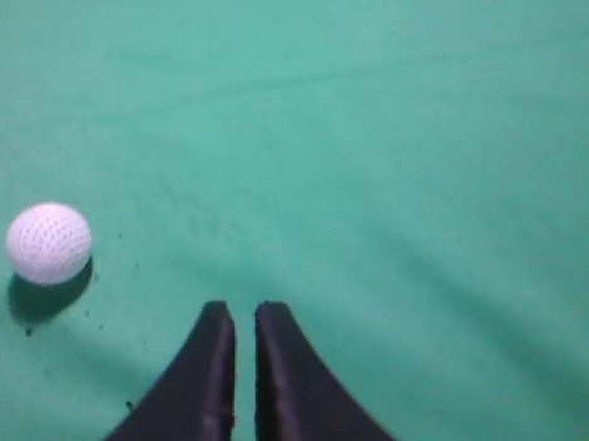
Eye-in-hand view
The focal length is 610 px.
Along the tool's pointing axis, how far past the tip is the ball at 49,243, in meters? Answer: 0.148 meters
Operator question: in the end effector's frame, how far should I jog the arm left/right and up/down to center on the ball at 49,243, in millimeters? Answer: left 85 millimeters, down 77 millimeters
